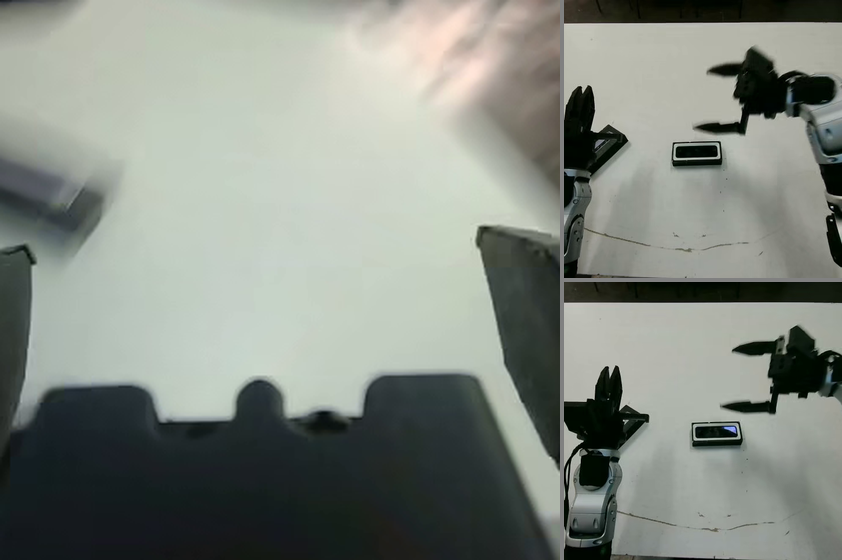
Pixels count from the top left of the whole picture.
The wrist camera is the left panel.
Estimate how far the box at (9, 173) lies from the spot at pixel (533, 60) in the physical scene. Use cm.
Approx. 379.8 cm.
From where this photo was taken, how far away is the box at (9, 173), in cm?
Approx. 31.9 cm.
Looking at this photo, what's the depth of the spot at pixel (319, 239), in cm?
Approx. 42.6 cm.
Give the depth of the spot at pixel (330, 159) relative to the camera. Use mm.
Approx. 532 mm.
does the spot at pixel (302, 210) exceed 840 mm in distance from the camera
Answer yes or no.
No.
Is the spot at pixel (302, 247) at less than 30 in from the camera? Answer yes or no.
Yes.
